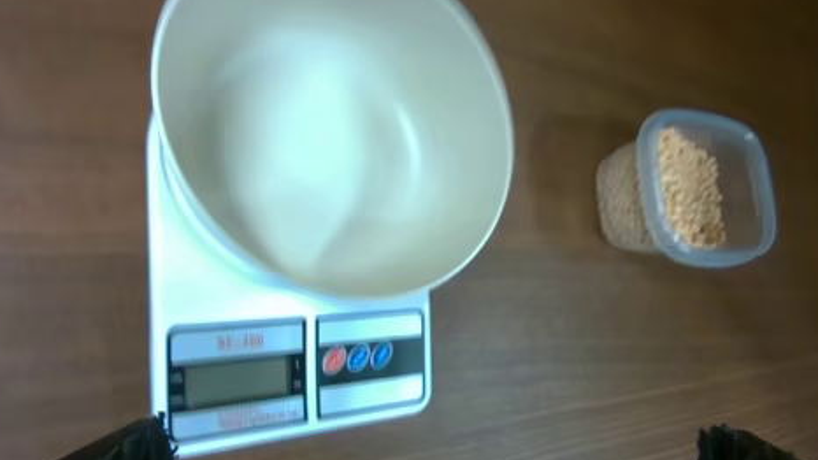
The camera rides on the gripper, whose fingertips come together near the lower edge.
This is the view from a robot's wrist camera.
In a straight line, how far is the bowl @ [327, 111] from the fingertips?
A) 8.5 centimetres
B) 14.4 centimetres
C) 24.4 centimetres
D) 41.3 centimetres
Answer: C
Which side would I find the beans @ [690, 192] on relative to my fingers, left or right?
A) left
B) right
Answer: B
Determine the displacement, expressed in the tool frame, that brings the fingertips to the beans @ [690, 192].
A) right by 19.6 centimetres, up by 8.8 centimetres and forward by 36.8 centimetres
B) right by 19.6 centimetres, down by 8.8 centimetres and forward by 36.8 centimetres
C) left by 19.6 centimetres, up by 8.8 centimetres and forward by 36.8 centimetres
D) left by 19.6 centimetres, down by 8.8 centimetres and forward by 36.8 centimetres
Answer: B
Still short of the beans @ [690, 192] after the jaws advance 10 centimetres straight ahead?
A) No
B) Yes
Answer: B
